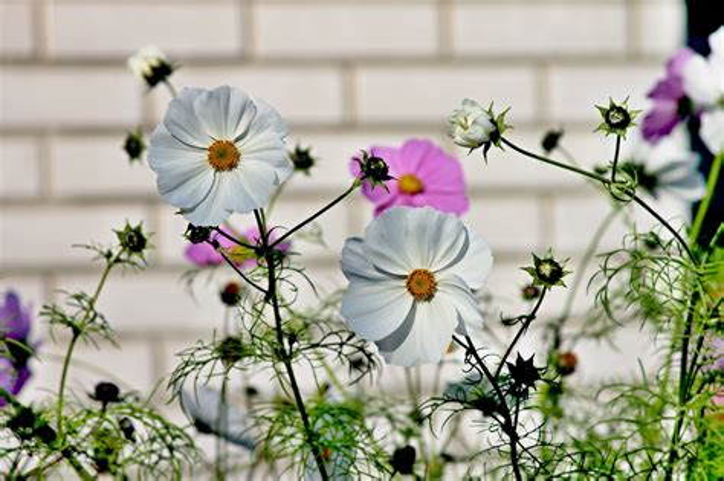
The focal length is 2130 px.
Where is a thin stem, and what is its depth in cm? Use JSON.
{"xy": [605, 185], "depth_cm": 99.4}
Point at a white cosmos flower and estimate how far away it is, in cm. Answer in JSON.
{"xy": [414, 283], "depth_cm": 94.2}
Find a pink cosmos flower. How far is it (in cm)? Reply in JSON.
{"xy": [417, 179], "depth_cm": 130.2}
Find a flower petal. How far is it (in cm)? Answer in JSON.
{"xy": [423, 336], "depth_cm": 93.1}
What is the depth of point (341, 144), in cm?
238.9
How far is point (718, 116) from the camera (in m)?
1.222
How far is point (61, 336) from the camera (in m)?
2.316
